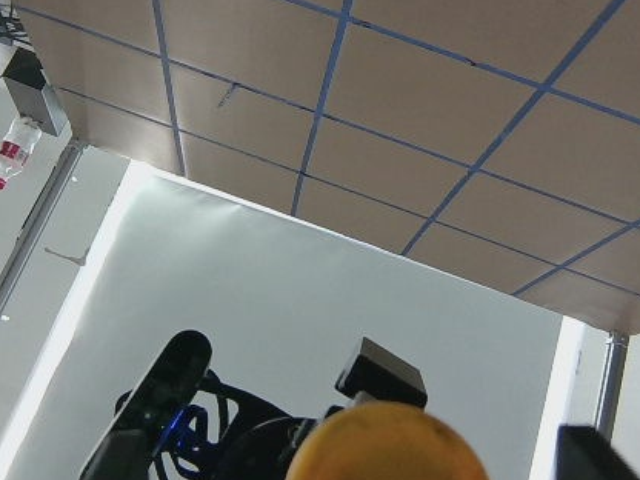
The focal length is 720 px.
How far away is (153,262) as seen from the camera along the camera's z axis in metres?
2.404

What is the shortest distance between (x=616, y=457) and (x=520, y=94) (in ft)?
2.471

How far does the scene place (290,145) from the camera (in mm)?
1172

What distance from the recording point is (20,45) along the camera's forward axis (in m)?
1.281

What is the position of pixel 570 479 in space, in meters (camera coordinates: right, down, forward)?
(0.049, 0.047, 0.145)

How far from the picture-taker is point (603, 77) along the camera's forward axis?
76.1cm

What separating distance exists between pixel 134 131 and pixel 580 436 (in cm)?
128.3

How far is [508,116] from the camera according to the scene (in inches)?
34.97

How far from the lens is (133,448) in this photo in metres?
0.141

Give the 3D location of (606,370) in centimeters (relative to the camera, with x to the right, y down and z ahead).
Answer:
(62.7, 28.3, 160.9)

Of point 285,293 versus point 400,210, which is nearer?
point 400,210

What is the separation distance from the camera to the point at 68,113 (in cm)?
136.4

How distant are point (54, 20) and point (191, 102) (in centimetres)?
23.9

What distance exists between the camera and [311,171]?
4.083 feet

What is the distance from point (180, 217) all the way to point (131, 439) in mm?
2321

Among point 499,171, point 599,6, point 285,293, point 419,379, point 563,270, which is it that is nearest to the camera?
point 419,379

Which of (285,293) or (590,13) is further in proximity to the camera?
(285,293)

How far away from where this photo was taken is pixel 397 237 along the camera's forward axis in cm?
140.3

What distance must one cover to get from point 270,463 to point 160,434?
58mm

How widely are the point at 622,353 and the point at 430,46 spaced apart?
3.440 ft

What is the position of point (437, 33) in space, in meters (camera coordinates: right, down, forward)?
(0.130, -0.228, 0.779)

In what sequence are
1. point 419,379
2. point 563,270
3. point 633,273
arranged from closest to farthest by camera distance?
point 419,379, point 633,273, point 563,270

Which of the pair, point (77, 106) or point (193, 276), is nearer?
point (77, 106)
